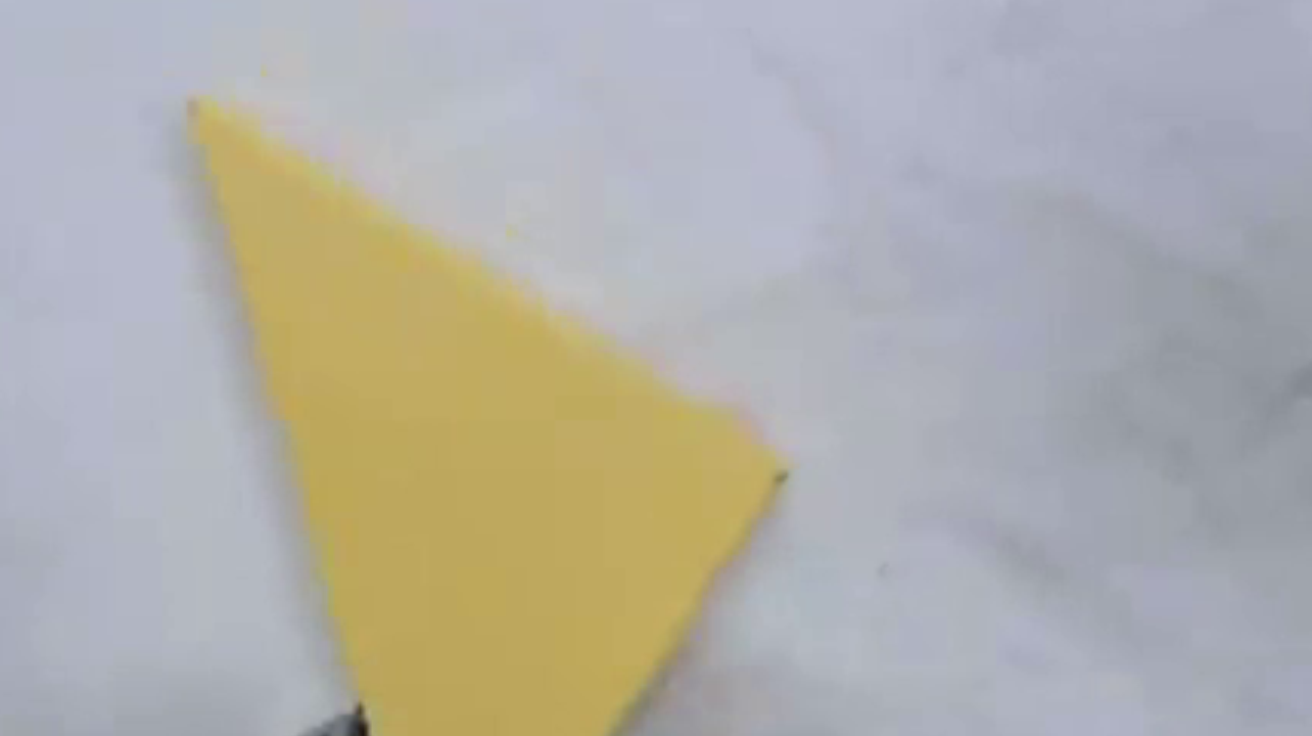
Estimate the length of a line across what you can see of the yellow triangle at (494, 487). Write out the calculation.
True span: about 4.9 cm
Edges: (314, 539), (730, 420)
Span in pixels = sqrt((730 - 314)^2 + (539 - 420)^2) = 433 px
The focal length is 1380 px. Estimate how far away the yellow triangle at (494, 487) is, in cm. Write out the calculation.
Distance = focal length * true span / span in pixels = 1380 * 4.9 / 433 = 15.6 cm
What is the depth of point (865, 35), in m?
0.136
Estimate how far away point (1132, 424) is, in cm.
13.9
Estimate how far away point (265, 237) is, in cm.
15.4
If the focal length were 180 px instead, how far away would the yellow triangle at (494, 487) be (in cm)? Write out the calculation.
Distance = focal length * true span / span in pixels = 180 * 4.9 / 433 = 2.0 cm
